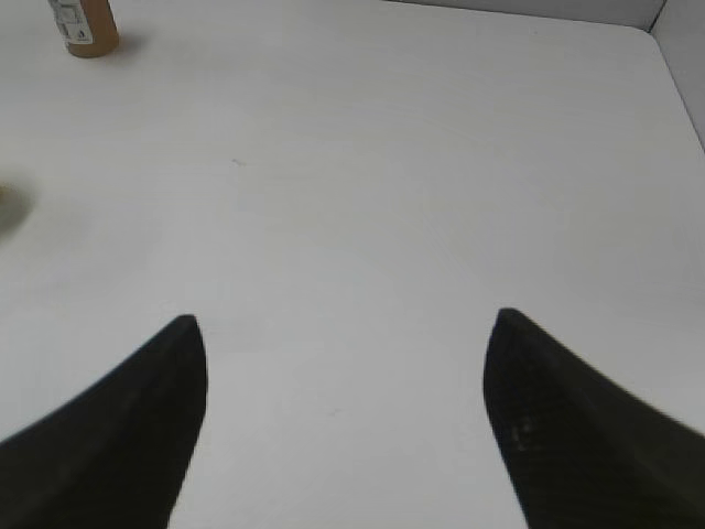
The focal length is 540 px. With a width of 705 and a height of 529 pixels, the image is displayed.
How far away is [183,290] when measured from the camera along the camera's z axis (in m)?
0.367

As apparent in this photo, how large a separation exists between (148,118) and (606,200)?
0.387 metres

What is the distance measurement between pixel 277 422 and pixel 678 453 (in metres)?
0.272

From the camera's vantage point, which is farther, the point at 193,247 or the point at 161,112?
the point at 161,112

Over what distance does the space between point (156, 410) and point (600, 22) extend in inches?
25.20

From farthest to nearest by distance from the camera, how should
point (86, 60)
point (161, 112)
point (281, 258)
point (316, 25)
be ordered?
1. point (316, 25)
2. point (86, 60)
3. point (161, 112)
4. point (281, 258)

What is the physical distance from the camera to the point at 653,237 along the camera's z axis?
1.346 ft

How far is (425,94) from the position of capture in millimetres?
505

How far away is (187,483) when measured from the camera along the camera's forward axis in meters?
0.294

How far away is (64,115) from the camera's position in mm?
469

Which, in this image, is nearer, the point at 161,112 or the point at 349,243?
the point at 349,243

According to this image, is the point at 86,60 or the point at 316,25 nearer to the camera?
the point at 86,60

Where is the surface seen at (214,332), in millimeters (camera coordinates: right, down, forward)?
(-91, 57, 349)

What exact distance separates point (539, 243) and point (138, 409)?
0.364 meters

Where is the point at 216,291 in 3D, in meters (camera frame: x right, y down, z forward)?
(-0.094, 0.032, 0.367)

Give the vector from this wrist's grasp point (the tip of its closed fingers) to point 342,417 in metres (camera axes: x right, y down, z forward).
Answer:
(-0.006, 0.076, 0.197)

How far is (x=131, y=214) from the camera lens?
405mm

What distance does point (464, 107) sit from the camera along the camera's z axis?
19.48 inches

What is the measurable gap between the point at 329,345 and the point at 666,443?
0.283 metres

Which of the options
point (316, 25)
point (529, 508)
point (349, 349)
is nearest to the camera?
point (529, 508)

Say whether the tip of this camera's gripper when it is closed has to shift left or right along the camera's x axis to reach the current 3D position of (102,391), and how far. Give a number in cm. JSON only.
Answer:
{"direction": "left", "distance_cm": 3.8}

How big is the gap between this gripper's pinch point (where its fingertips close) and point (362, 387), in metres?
0.218

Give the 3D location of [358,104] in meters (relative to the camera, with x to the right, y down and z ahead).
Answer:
(0.003, -0.128, 0.493)

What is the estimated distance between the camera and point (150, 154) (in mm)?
444

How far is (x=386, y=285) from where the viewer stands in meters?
0.375

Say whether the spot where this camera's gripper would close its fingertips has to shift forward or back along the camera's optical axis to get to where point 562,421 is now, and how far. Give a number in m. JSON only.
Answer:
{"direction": "back", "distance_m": 0.034}

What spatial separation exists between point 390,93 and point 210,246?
228 millimetres
